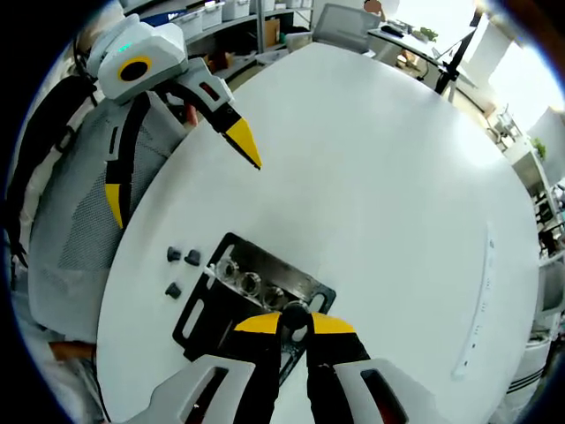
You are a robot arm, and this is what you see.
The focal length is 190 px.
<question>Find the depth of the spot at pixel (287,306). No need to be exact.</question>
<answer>It's 12 cm away.</answer>
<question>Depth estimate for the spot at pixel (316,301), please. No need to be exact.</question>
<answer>The spot at pixel (316,301) sits about 19 cm away.</answer>
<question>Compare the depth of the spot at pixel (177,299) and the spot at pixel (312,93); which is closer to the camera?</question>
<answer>I'd say the spot at pixel (177,299).</answer>
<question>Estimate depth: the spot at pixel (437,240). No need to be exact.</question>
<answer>Around 21 cm.</answer>
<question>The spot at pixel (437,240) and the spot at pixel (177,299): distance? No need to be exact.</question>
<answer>About 36 cm.</answer>
